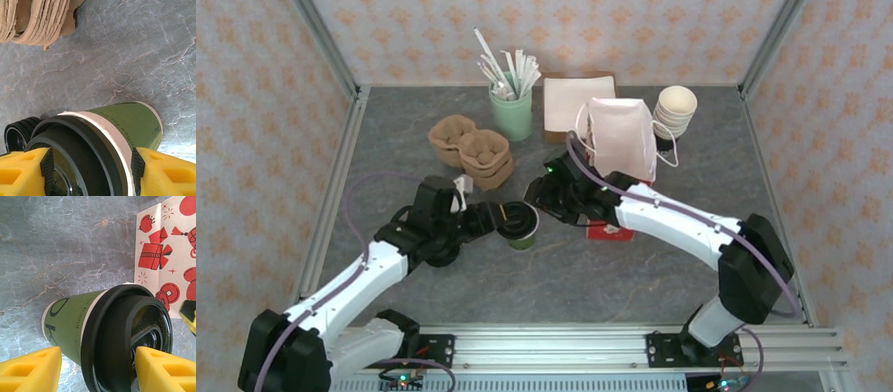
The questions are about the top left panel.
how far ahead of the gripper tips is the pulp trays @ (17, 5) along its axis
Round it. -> 12 centimeters.
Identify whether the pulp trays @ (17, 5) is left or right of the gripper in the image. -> Left.
